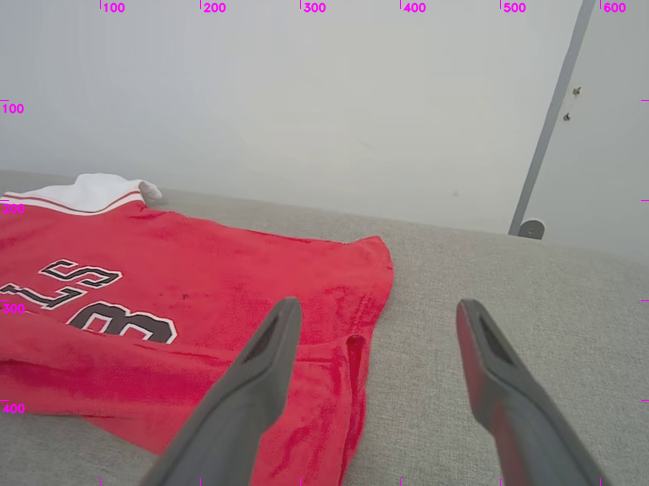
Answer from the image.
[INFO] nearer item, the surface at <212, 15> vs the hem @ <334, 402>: The hem @ <334, 402>
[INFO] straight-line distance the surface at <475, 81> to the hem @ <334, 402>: 18.5 inches
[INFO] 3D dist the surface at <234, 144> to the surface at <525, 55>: 17.6 inches
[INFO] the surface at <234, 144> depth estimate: 25.7 inches
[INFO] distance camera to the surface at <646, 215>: 24.2 inches
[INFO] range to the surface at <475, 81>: 20.5 inches
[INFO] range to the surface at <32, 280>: 13.7 inches
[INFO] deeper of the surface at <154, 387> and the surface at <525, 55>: The surface at <525, 55>
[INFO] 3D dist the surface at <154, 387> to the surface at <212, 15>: 19.6 inches
